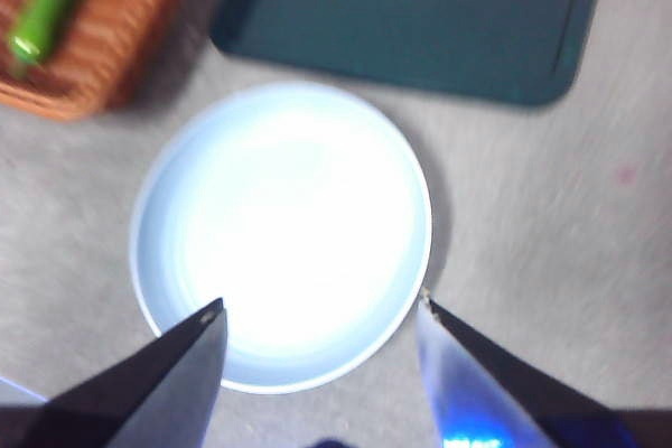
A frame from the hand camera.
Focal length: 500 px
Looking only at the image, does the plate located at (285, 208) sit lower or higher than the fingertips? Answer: higher
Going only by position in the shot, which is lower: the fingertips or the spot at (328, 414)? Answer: the spot at (328, 414)
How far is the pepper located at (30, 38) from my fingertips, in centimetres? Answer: 38
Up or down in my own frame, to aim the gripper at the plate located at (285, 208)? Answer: down
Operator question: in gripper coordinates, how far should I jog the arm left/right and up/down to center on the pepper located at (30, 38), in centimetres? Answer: left 23, up 6
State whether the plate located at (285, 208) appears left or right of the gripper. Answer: left
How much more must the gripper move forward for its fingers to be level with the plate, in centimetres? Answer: 21
